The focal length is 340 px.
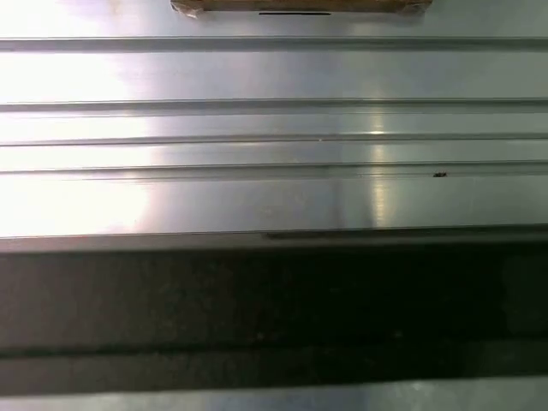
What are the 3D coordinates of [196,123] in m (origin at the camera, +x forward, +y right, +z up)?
(0.206, -0.046, 0.052)

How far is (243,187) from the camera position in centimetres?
21.1

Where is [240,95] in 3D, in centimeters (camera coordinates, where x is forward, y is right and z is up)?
(20.6, -1.9, 6.9)

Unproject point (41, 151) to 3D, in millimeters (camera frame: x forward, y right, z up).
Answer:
(204, -140, 35)

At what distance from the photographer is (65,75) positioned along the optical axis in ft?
0.660

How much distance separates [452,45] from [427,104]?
0.132 ft

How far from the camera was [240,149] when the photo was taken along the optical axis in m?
0.209

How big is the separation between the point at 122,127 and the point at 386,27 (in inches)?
6.85

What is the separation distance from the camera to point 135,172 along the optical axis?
20.8cm

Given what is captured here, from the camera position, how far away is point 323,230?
21.5 cm

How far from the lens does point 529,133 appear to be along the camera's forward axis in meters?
0.216

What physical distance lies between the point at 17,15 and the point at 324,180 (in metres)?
0.207

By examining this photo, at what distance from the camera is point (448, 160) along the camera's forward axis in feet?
0.706

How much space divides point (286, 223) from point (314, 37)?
0.380ft

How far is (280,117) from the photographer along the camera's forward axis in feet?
0.684

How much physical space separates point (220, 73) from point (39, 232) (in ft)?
0.485

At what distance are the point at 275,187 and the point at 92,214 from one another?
0.374 feet

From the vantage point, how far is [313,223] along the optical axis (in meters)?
0.214
